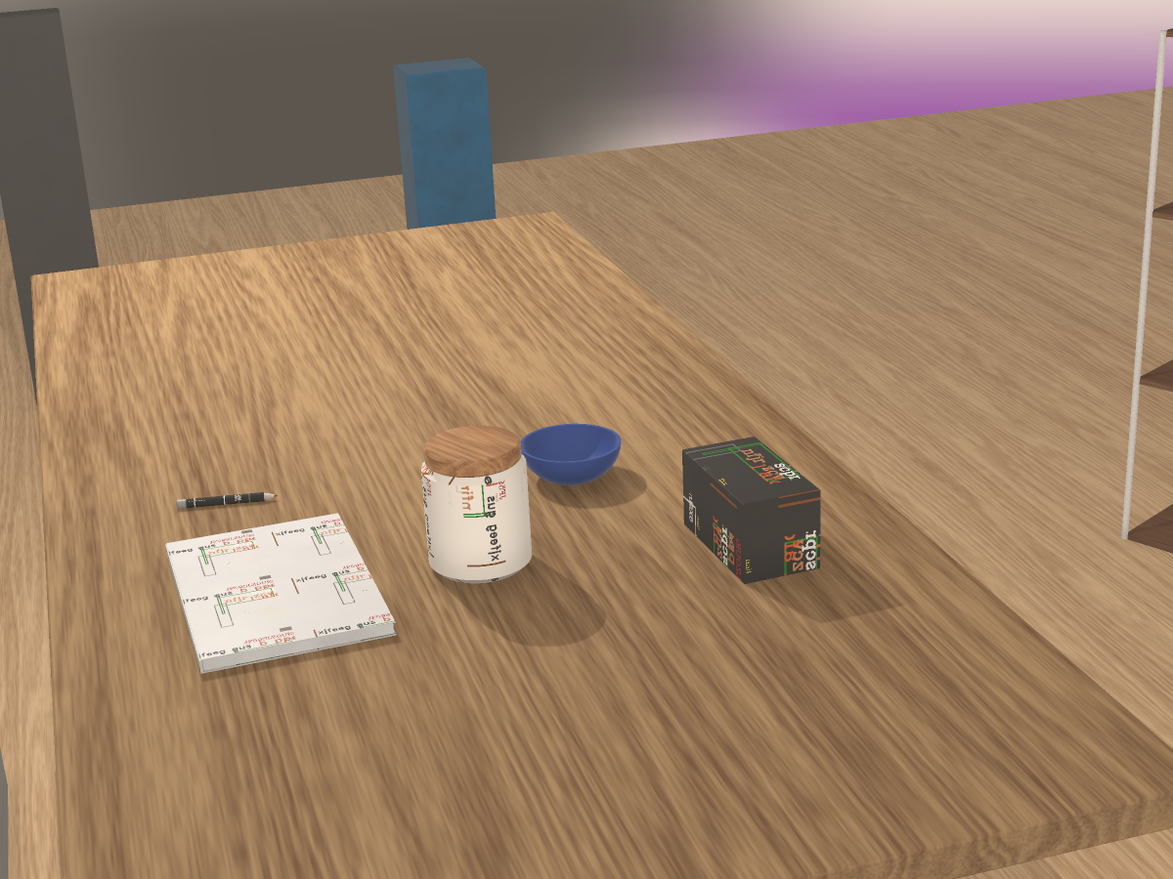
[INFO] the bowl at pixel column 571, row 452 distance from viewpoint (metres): 1.73
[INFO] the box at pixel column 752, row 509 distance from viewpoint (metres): 1.46
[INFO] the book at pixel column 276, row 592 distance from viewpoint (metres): 1.48
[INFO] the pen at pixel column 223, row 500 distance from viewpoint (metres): 1.67
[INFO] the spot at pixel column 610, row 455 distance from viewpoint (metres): 1.66
